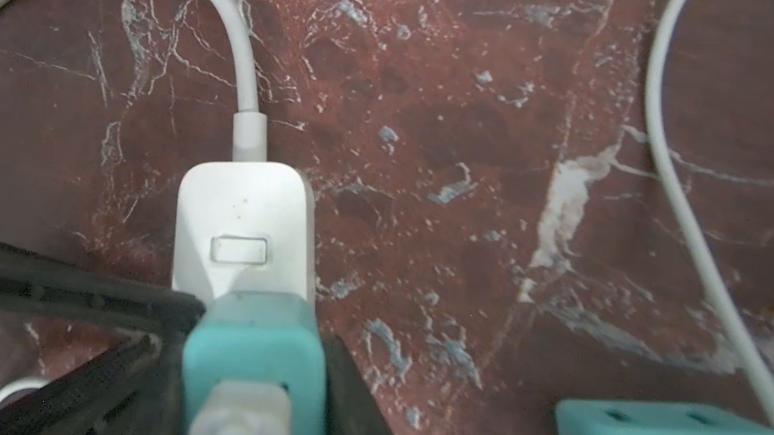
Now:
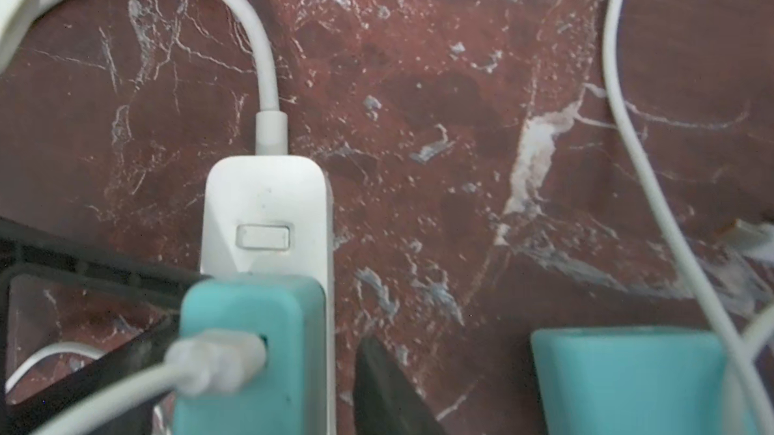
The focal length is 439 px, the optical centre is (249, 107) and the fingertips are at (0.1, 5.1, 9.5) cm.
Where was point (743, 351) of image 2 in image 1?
out of view
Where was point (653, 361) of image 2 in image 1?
out of view
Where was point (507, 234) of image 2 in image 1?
[532, 290]
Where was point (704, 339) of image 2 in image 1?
out of view
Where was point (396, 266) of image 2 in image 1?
[409, 318]
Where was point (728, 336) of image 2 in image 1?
out of view
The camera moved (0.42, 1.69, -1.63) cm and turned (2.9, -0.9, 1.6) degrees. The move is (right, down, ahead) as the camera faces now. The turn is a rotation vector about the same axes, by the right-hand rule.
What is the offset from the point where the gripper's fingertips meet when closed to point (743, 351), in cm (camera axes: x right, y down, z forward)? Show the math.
Match in image 1: out of view, so can't triangulate
Depth by eye ≈ 9.9 cm
Right of the camera ≈ 11.2 cm
Down from the camera ≈ 5.2 cm
Offset = (right, down, depth) - fingertips = (11.2, 5.2, 9.9) - (0.1, 5.1, 9.5) = (11.1, 0.1, 0.4) cm
Between the fingers? no
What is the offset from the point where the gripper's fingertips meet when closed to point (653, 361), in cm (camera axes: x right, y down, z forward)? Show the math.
Match in image 1: out of view, so can't triangulate
Depth by eye ≈ 10.8 cm
Right of the camera ≈ 10.0 cm
Down from the camera ≈ 5.8 cm
Offset = (right, down, depth) - fingertips = (10.0, 5.8, 10.8) - (0.1, 5.1, 9.5) = (9.9, 0.7, 1.3) cm
Between the fingers? no
